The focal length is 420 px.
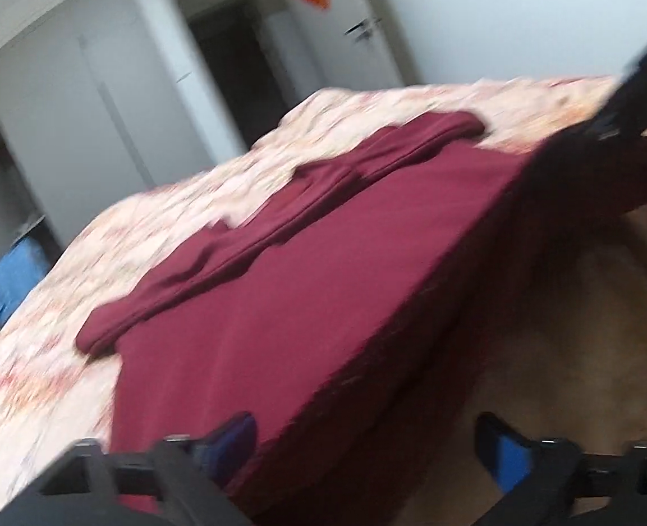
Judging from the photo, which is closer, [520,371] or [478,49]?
[520,371]

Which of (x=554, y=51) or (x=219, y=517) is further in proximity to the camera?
(x=554, y=51)

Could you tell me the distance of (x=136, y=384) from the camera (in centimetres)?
25.9

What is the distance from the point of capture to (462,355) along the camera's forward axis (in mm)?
159

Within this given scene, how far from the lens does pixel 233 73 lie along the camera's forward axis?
4.110m

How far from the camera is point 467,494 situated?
14.1cm

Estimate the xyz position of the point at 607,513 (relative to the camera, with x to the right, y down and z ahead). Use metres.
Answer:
(0.049, 0.043, 0.051)

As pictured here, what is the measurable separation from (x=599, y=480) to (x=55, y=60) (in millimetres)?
3427

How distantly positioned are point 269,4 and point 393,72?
93.02 inches

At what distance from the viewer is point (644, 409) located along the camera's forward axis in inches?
5.38

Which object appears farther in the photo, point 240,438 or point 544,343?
point 544,343

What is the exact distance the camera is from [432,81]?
2.480m

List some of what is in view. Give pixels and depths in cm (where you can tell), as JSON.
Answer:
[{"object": "shirt", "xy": [304, 290]}, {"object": "dark doorway", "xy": [232, 54], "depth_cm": 405.7}]

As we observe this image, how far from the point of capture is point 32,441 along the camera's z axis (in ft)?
0.908

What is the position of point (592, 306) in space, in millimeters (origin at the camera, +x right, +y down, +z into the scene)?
(131, 18, 175)

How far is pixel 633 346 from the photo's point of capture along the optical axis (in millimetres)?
154

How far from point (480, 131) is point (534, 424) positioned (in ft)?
1.270

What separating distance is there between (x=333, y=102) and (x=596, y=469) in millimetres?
1316
